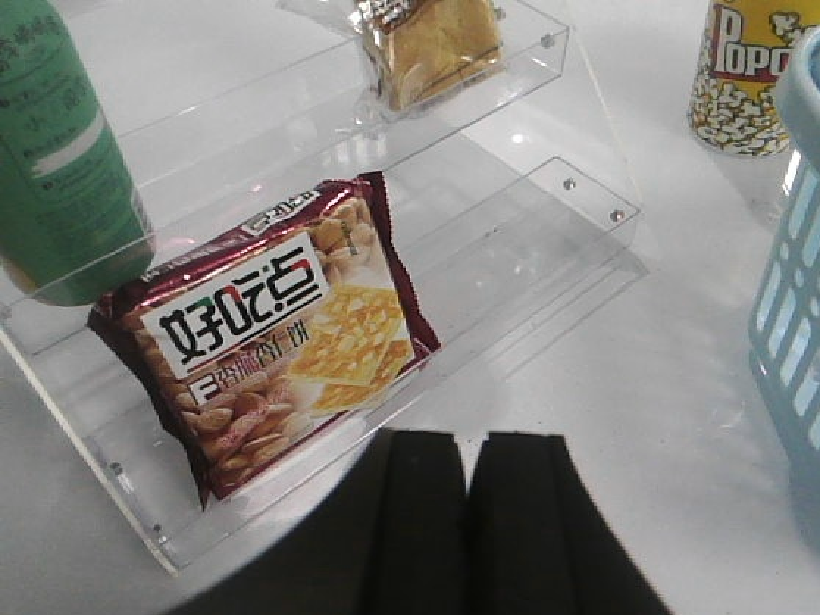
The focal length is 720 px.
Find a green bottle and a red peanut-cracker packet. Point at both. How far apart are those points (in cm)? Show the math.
Green bottle: pixel (74, 221), depth: about 29.8 cm
Red peanut-cracker packet: pixel (282, 327), depth: about 33.7 cm
Gap in the image plane: about 8.6 cm
Depth gap = 33.7 - 29.8 = 3.9 cm
Distance = sqrt(gap in the image plane^2 + depth gap^2) = sqrt(8.6^2 + 3.9^2) = 9.4 cm
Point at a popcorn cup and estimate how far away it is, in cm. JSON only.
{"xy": [750, 37], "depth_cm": 49.0}
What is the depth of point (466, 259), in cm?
49.1
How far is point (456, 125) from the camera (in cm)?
42.1
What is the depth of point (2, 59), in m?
0.25
